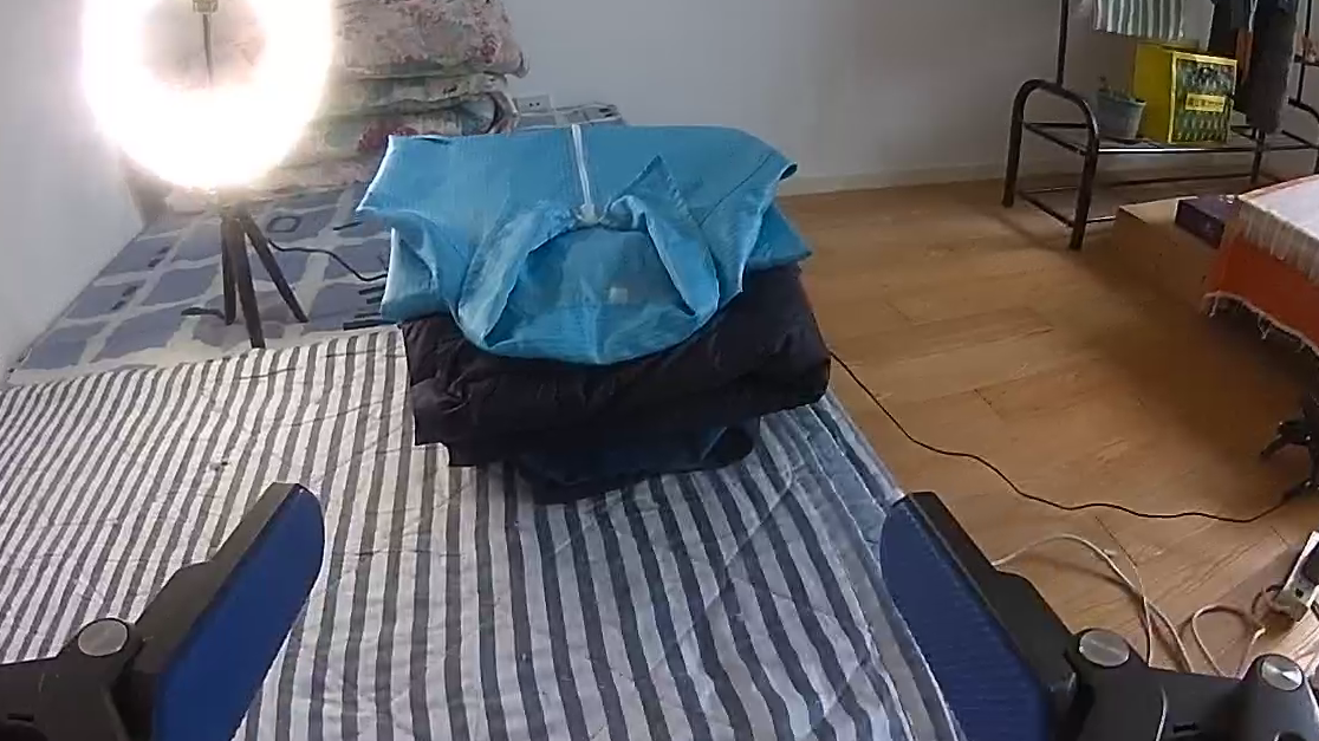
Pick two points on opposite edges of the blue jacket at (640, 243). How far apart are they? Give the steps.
True size ≈ 30.6 cm
Edge pixels: (390, 253), (799, 237)
Size in pixels = √((799 - 390)² + (253 - 237)²) = 409 px
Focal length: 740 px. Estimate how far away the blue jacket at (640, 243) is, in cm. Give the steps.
Distance from the camera = focal length × true size / size in pixels = 740 × 30.6 / 409 = 55.4 cm
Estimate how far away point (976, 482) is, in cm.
93.0
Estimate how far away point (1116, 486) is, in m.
0.87
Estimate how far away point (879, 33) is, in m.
1.82
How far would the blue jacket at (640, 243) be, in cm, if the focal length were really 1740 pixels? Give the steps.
Distance from the camera = focal length × true size / size in pixels = 1740 × 30.6 / 409 = 130.2 cm
